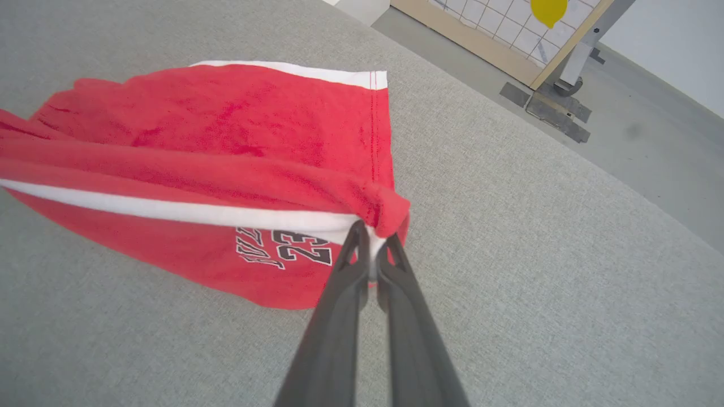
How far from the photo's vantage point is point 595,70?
774 mm

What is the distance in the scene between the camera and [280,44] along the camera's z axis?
0.955 ft

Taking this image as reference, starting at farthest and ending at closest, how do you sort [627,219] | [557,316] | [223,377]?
[627,219] > [557,316] > [223,377]

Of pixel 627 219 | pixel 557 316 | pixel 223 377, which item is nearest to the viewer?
pixel 223 377

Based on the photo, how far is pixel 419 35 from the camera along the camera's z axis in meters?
0.795

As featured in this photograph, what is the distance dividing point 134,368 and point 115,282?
6.7 centimetres

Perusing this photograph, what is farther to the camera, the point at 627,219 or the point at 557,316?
the point at 627,219

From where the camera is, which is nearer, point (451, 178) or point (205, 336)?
point (205, 336)

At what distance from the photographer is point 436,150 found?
262 mm

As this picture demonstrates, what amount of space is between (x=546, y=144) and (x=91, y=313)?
1.435ft

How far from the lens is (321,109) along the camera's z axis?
0.252m

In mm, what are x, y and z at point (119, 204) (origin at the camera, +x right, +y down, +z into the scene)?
(-112, 1, 126)

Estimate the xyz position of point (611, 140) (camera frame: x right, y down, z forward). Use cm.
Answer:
(64.8, -16.1, 70.2)

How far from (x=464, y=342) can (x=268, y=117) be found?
24.2 cm

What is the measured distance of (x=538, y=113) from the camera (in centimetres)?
72.0

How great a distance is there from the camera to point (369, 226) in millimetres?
100

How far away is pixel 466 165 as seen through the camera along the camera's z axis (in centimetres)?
25.9

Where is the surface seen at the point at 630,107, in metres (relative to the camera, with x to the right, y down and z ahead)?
(0.743, -0.262, 0.739)

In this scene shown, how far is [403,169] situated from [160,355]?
240 millimetres

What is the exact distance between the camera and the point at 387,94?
0.895ft

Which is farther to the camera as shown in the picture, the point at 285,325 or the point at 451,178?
the point at 451,178

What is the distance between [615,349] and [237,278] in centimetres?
29.6

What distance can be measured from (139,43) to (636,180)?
1002 mm
